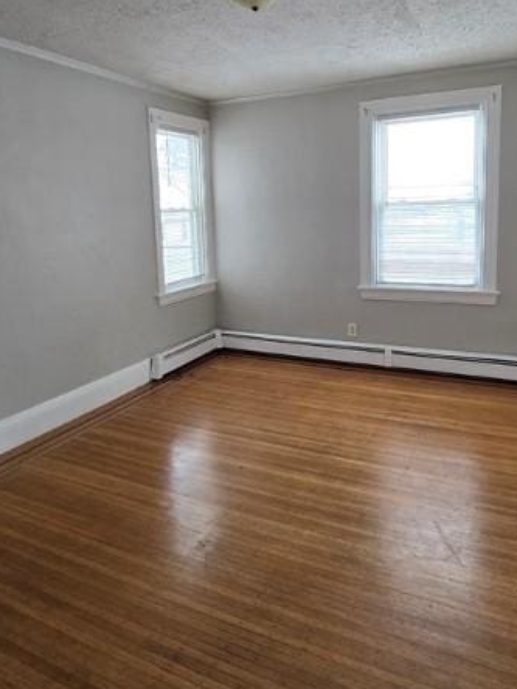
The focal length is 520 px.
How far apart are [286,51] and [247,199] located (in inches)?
71.0

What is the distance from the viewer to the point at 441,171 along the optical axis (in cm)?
420

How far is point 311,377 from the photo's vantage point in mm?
4731

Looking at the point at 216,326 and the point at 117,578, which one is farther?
the point at 216,326

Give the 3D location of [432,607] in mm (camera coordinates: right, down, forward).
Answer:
(674, 989, 2127)

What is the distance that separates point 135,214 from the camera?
442 centimetres

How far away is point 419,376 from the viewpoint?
180 inches

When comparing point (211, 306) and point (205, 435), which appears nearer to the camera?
point (205, 435)

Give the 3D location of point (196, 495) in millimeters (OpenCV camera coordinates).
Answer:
(-325, 792, 3001)

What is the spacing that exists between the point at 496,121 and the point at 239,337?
317 cm

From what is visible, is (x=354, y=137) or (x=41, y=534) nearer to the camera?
(x=41, y=534)

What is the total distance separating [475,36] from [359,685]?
3584 mm

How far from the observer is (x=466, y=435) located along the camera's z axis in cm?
346

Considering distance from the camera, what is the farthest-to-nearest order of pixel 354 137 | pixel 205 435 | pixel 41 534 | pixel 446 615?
pixel 354 137 > pixel 205 435 > pixel 41 534 > pixel 446 615

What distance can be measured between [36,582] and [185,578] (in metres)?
0.63

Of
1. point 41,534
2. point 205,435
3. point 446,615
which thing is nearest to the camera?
point 446,615

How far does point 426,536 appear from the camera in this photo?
8.31ft

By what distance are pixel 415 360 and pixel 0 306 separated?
10.9ft

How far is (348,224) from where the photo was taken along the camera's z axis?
469 centimetres

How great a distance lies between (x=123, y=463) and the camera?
3420 mm

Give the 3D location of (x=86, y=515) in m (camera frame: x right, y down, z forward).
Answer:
(-0.87, 0.85, 2.90)

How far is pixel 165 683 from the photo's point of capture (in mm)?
1919

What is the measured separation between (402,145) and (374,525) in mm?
3188
